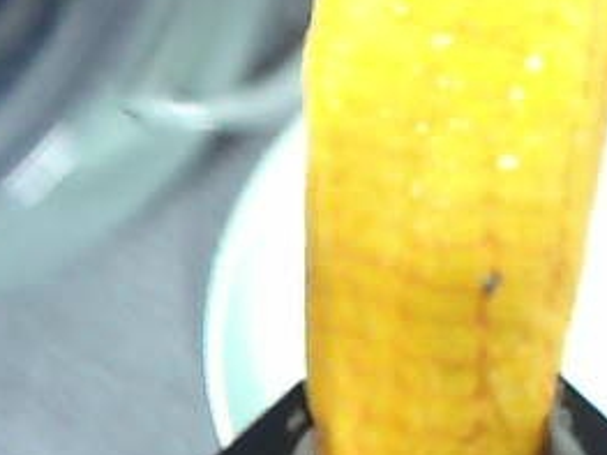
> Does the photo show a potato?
nope
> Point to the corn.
(460, 282)
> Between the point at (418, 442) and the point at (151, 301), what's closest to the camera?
the point at (418, 442)
